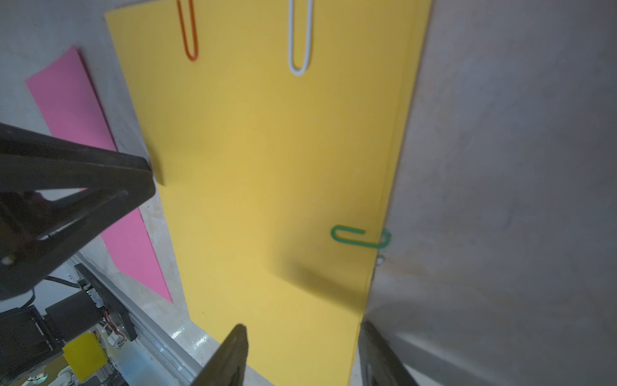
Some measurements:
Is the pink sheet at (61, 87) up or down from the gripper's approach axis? up
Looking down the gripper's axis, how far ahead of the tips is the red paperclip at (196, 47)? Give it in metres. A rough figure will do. 0.04
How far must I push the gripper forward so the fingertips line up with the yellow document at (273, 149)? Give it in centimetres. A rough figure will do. 2
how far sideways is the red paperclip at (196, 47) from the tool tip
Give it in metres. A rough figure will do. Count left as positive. 0.04
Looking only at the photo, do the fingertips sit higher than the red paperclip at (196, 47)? no
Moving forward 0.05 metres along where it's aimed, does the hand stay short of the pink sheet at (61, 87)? yes
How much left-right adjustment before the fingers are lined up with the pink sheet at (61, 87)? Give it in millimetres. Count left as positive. 193
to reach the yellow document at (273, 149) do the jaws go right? no
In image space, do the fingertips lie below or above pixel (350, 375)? above
